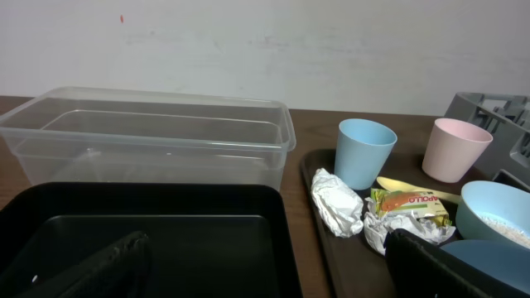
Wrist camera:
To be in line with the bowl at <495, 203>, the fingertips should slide 0.30m to the right.
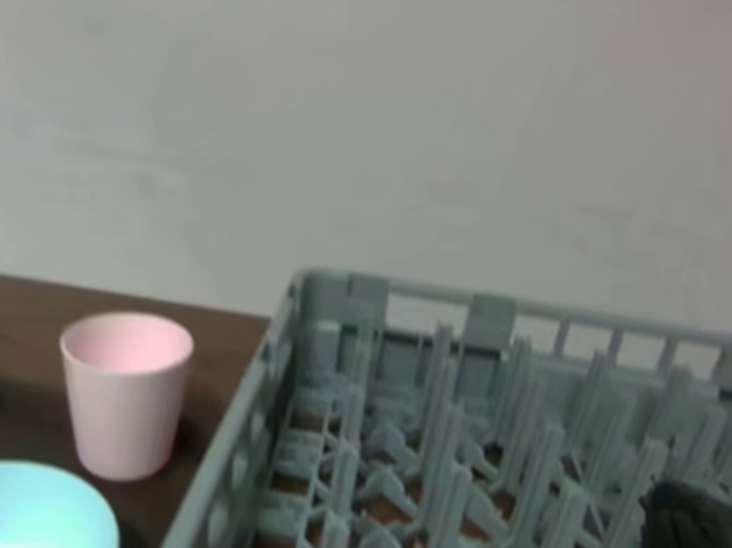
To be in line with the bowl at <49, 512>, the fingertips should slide 0.13m to the left.
